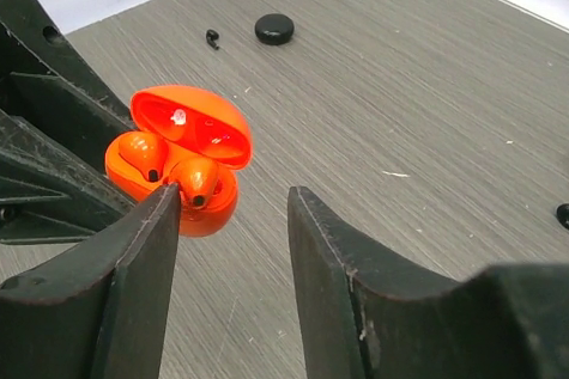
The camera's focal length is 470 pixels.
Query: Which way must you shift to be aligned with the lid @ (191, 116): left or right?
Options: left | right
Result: left
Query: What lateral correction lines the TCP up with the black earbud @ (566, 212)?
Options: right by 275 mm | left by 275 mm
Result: right by 275 mm
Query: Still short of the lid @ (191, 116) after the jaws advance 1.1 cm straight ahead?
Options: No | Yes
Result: Yes
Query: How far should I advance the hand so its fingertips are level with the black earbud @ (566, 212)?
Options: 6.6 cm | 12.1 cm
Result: 12.1 cm
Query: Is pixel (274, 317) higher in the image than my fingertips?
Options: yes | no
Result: no
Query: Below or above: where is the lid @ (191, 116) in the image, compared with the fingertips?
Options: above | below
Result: above
